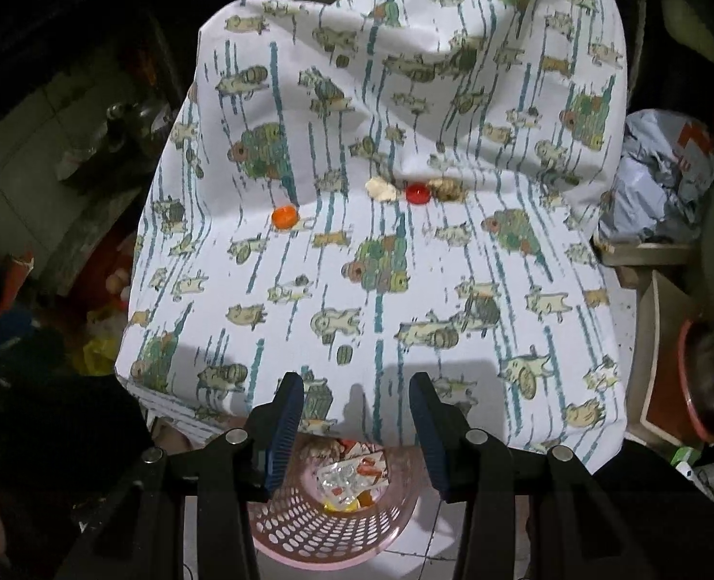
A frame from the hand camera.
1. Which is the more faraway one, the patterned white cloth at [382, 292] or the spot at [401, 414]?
I think the patterned white cloth at [382, 292].
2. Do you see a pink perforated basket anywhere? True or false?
True
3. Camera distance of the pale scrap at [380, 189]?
Maybe 35 cm.
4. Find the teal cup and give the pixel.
This photo doesn't show any teal cup.
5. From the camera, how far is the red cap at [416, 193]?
Around 34 cm.
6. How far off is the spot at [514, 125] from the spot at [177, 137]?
About 42 cm apart.
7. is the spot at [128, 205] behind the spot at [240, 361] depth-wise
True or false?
True
